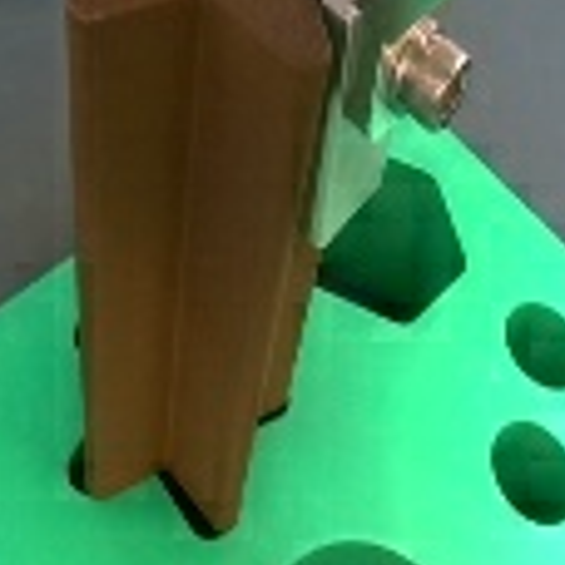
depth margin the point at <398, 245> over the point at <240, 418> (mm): 107
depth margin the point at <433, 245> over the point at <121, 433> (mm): 84
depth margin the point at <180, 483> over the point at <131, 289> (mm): 36
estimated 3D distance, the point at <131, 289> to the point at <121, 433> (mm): 31
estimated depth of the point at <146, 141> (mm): 129
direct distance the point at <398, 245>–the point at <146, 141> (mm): 148
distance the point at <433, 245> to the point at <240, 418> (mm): 112
